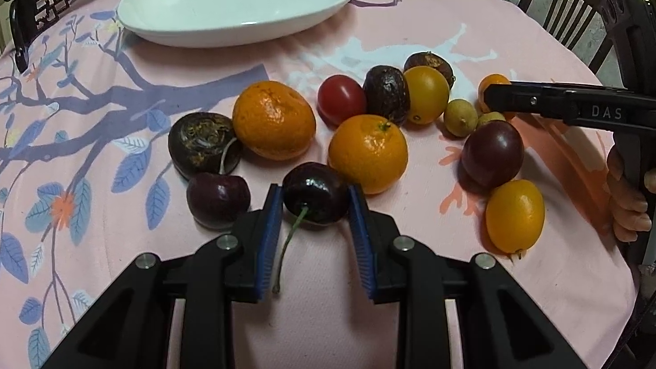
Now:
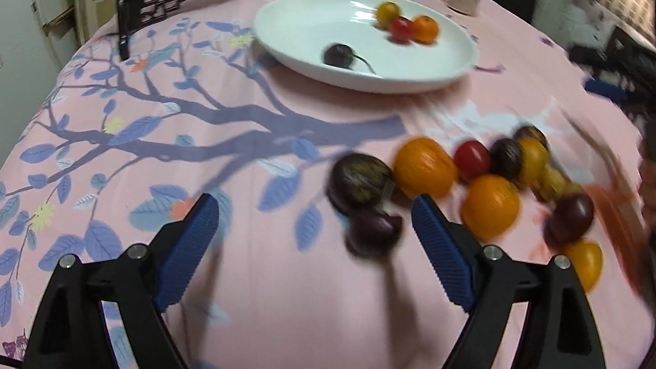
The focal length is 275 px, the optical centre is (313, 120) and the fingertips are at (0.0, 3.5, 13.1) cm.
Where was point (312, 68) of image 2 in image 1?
[168, 35]
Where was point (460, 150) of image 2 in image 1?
[325, 90]
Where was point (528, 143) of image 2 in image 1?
[419, 71]
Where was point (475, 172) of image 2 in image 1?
[346, 112]
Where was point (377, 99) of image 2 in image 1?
[238, 53]
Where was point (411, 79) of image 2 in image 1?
[270, 21]
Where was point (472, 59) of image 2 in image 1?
out of view
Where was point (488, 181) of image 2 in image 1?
[357, 121]
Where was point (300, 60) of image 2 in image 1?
[155, 30]
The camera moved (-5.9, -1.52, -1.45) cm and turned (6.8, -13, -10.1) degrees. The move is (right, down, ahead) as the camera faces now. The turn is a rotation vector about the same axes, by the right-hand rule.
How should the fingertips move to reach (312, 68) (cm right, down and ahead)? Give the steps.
In image 1: (168, 35)
Lens distortion: too large to triangulate
Depth by eye ≈ 21.3 cm
Right of the camera = (x − centre x) × depth ÷ focal length = (312 − 313) × 21.3 ÷ 275 = -0.1 cm
Down from the camera = (y − centre y) × depth ÷ focal length = (68 − 120) × 21.3 ÷ 275 = -4.0 cm
Offset = (right, down, depth) − fingertips = (-0.1, -4.0, 21.3) − (0.0, 3.5, 13.1) = (-0.1, -7.5, 8.2) cm
Would the fingertips close on that exact spot? no
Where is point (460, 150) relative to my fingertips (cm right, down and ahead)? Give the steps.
In image 1: (325, 90)
Lens distortion: too large to triangulate
Depth by eye ≈ 17.1 cm
Right of the camera ≈ 10.2 cm
Down from the camera ≈ 2.1 cm
Offset = (right, down, depth) − fingertips = (10.2, 2.1, 17.1) − (0.0, 3.5, 13.1) = (10.2, -1.4, 4.0) cm
Would the fingertips close on that exact spot? no
